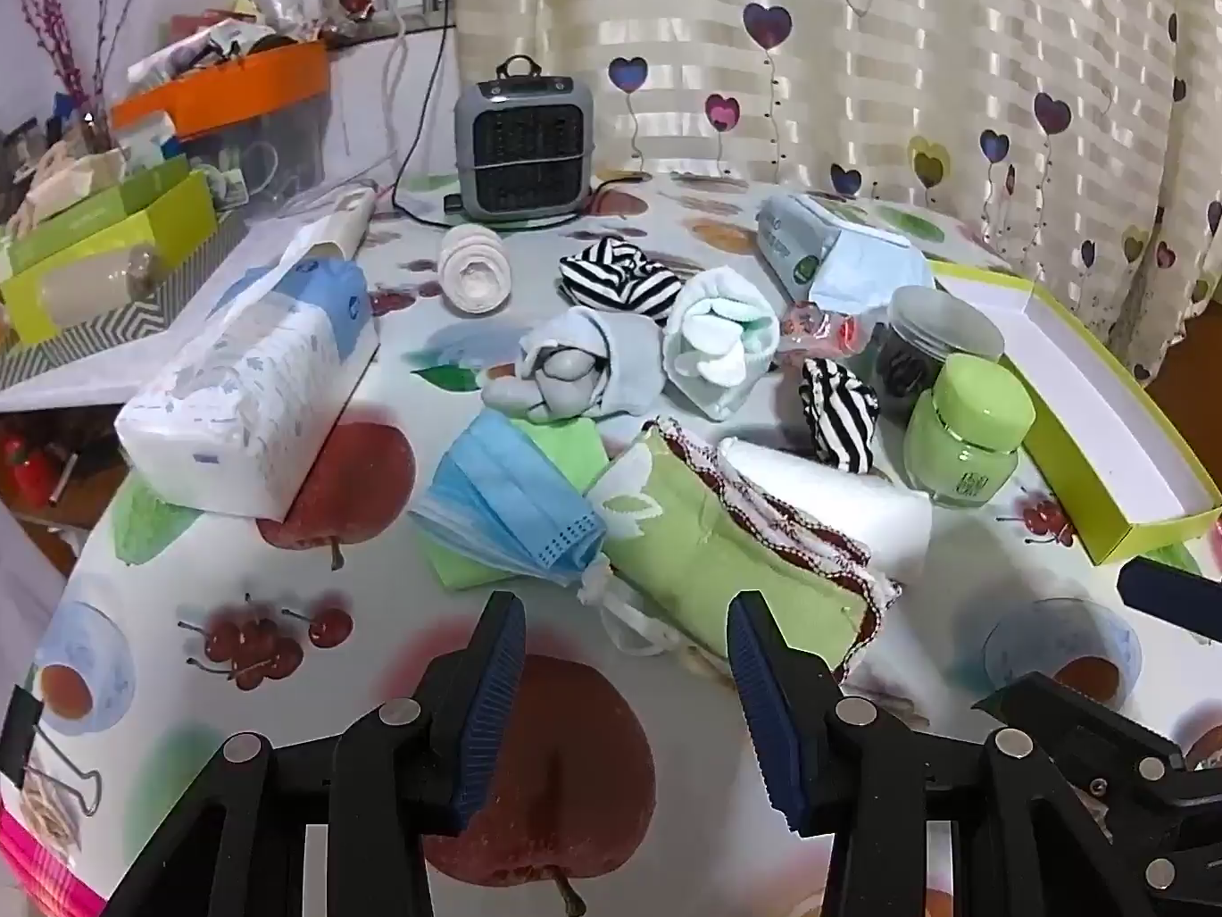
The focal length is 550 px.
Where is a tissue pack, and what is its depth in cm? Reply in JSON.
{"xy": [229, 431], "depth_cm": 17.5}
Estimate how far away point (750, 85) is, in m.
0.554
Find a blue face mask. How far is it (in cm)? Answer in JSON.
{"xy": [497, 504], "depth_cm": 17.9}
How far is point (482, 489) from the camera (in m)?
0.184
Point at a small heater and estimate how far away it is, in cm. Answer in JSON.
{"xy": [522, 129], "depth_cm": 38.7}
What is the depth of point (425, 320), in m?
0.330
